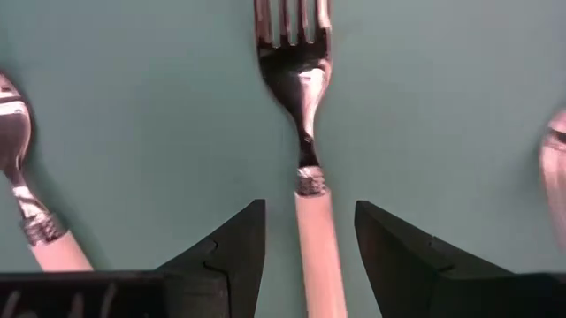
Question: Would you say the end effector should go up or down, in its camera view, to point directly at the white-handled fork near (311,177)? Return JSON.
Answer: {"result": "up"}

